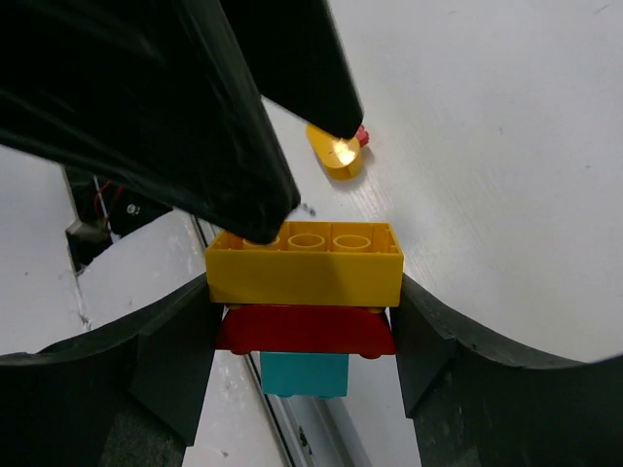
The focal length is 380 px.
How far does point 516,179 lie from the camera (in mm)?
338

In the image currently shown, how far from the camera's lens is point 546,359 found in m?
0.069

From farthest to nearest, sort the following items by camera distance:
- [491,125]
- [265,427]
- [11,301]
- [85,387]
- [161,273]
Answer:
[11,301] → [161,273] → [491,125] → [265,427] → [85,387]

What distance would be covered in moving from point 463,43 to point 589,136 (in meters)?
0.149

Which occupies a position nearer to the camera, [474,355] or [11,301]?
[474,355]

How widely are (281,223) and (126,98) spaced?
35mm

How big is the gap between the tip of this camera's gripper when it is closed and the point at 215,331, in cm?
3.8

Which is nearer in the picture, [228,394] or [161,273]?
[228,394]

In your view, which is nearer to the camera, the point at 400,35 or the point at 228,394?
the point at 228,394

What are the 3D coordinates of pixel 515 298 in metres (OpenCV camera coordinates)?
(0.162, 0.056, 0.314)

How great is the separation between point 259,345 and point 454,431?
7.2cm

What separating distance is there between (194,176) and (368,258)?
6.5 cm

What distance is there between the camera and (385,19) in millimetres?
410

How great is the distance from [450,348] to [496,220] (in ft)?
0.945

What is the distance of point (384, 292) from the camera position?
123mm

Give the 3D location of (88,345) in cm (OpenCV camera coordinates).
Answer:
(-4.6, 2.3, 7.6)

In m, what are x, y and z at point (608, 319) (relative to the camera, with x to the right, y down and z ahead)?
(0.226, 0.070, 0.295)

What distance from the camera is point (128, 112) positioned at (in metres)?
0.066

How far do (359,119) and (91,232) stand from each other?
393mm

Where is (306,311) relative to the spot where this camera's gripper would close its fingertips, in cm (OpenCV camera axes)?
(0.1, 0.7, -2.4)

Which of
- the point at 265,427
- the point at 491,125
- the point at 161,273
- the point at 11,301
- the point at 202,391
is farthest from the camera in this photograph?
the point at 11,301

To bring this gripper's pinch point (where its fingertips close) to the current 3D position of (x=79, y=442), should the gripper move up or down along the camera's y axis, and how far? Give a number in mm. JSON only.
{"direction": "down", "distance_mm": 17}

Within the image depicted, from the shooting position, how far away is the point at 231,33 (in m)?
0.062

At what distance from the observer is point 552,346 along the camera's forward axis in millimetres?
299

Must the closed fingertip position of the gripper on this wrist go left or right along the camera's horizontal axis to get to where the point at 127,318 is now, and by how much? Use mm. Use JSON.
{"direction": "left", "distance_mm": 43}

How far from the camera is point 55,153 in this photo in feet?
0.218

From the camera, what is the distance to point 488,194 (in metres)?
0.340
